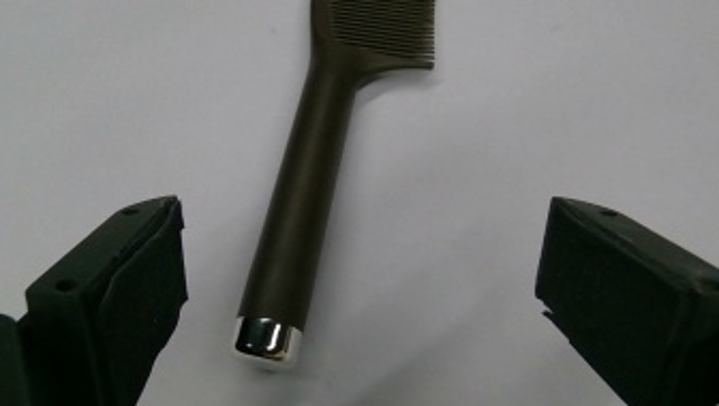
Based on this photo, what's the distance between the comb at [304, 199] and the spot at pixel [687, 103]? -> 0.135 m.
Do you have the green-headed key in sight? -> No.
